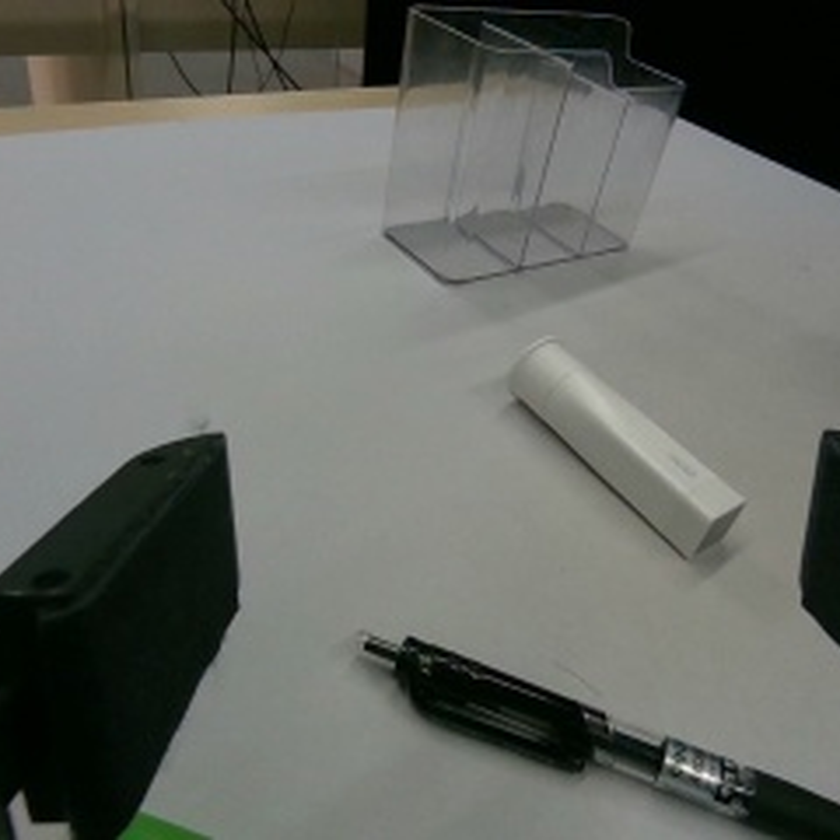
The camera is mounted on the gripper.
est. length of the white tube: 0.090 meters
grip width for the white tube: 0.026 meters
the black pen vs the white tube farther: the white tube
